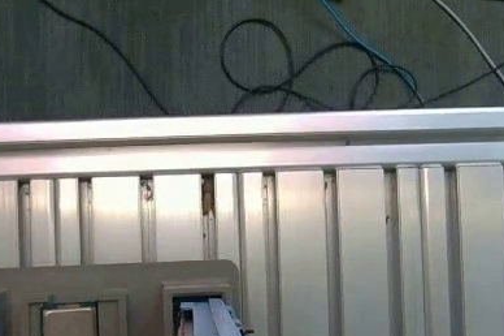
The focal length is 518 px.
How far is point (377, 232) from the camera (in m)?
0.34
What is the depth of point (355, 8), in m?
1.19
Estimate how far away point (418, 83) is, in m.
1.19
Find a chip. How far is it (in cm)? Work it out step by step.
Location: (70, 332)
Endpoints: (43, 334), (96, 330)
Apparent size = √((96 - 43)² + (334 - 330)²) = 53 px
Real size ≈ 3.2 cm
Distance = focal length × real size / apparent size = 518 × 3.2 / 53 = 31.3 cm
